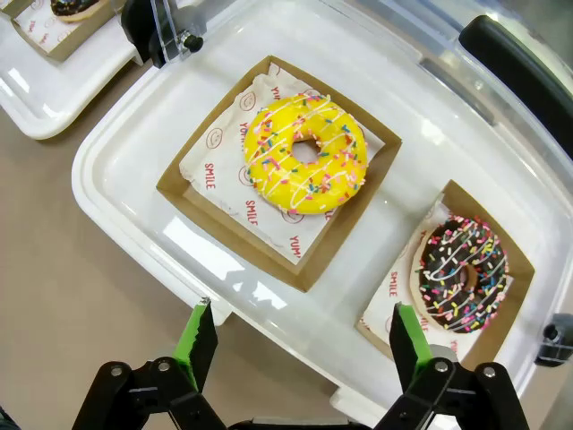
### If the yellow donut at (x=315, y=187) stays put and the sprinkled chocolate donut at (x=460, y=275) is nudged so they separate, which way is the sprinkled chocolate donut at (x=460, y=275) nudged, left or right, as the camera sees it?
right

### Which way does the yellow donut at (x=315, y=187) slide in the picture if it's pulled away from the sprinkled chocolate donut at (x=460, y=275), left or right?
left

